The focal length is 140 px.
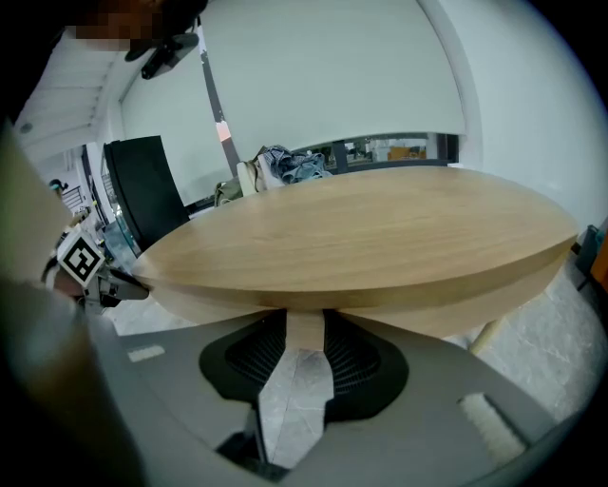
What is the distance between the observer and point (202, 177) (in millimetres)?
1057

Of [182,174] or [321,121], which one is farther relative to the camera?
[182,174]

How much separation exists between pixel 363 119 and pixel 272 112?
1.946ft

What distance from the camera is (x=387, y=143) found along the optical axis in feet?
3.098

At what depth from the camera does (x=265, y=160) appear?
2.170 feet

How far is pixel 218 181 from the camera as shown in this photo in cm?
106.4

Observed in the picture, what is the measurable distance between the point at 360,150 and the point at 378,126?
0.955ft

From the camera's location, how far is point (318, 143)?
838mm

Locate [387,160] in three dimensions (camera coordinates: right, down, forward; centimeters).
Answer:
(67.2, -67.7, 102.5)

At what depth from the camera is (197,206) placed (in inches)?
53.16

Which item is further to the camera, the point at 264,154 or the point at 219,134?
the point at 219,134

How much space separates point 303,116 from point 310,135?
0.436ft

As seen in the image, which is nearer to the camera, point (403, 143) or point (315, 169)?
point (315, 169)

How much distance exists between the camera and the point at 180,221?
2.504 feet

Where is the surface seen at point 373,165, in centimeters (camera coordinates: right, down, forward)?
(47.9, -53.7, 91.1)

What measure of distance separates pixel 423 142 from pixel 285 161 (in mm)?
1182

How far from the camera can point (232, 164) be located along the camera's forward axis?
100.2 cm

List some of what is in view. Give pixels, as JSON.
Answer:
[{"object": "curved wooden band", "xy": [427, 320]}, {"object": "slanted table leg", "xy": [486, 333]}]
